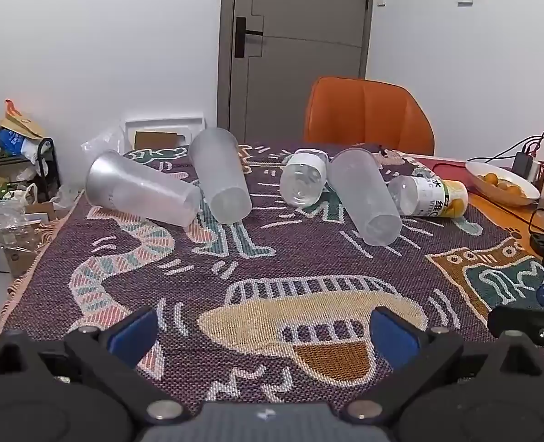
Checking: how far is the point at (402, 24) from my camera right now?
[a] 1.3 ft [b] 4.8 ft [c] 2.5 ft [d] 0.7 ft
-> b
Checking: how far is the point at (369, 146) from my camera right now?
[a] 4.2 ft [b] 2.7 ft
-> b
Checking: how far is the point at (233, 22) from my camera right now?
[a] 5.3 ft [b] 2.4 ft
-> a
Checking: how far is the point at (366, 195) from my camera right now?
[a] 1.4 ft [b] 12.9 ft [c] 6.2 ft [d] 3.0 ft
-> a
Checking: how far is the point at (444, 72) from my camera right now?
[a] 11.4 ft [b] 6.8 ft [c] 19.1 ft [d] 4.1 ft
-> d
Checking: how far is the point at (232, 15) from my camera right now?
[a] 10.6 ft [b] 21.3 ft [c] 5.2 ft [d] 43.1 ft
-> c
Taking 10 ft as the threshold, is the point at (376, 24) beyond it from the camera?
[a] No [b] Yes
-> a
